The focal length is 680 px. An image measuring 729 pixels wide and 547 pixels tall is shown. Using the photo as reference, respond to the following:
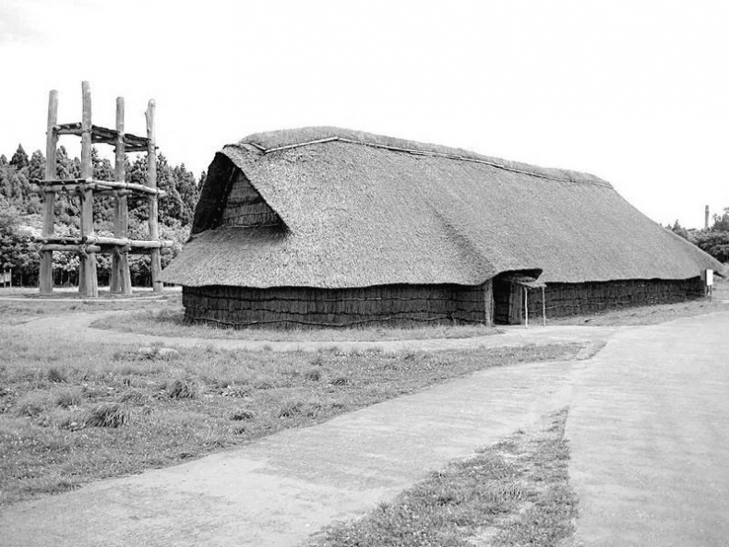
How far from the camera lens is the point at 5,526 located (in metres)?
6.02

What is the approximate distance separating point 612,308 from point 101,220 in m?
56.0

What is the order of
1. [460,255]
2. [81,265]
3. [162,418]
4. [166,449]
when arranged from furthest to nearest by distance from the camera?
1. [81,265]
2. [460,255]
3. [162,418]
4. [166,449]

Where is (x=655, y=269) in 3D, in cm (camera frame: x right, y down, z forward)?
(1710, -22, 4012)

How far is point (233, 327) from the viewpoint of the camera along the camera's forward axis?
83.8 ft

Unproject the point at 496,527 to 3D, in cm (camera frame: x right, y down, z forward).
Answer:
(112, 214, 577)

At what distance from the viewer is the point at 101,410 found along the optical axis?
9.74m

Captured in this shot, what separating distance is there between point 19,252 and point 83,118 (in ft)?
77.9

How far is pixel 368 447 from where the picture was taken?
845 centimetres

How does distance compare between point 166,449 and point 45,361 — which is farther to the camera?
point 45,361

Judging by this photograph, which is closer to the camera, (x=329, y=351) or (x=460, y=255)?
(x=329, y=351)

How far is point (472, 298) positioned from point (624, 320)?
22.5ft

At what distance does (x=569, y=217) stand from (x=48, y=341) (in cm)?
2862

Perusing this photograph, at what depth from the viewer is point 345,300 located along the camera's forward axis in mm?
24594

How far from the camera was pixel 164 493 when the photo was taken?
688cm

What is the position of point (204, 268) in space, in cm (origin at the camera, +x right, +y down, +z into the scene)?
(-618, -18, 2638)

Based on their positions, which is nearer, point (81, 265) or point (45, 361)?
point (45, 361)

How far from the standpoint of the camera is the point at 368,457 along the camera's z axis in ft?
26.2

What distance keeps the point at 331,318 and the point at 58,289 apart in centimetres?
4130

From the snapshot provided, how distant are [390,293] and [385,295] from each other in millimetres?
261

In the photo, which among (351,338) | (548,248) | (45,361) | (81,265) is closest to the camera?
(45,361)

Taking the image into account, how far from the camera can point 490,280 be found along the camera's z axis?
86.6ft

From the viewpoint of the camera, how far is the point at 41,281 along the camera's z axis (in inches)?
1741
